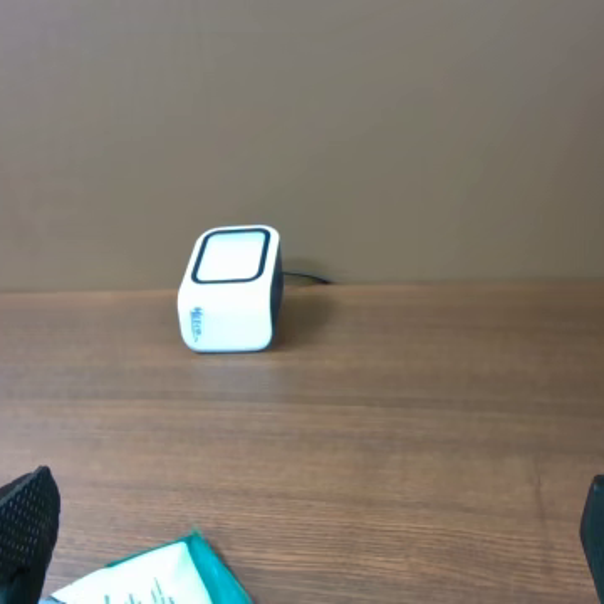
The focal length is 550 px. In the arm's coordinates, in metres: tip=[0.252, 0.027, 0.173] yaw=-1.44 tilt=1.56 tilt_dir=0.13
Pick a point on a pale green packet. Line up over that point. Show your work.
Pale green packet: pixel (175, 572)
Where the gripper would land: below the picture
Error right in the picture ≈ -0.093 m
Error up in the picture ≈ 0.128 m
Picture right, in the arm's axes = (cos(yaw), sin(yaw)) = (cos(-1.44), sin(-1.44)) = (0.130, -0.991)
Picture up, in the arm's axes = (-sin(yaw), cos(yaw)) = (0.991, 0.130)
Move = error right × picture right + error up × picture up = -0.093 × (0.130, -0.991) + 0.128 × (0.991, 0.130) = (0.115, 0.109) m
New position = tip + move = (0.252, 0.027) + (0.115, 0.109) = (0.367, 0.136) m
Distance to move = √(0.115² + 0.109²) = 0.158 m
Lined up before the move (within 0.02 m)? 0.158 ≥ 0.02, so no
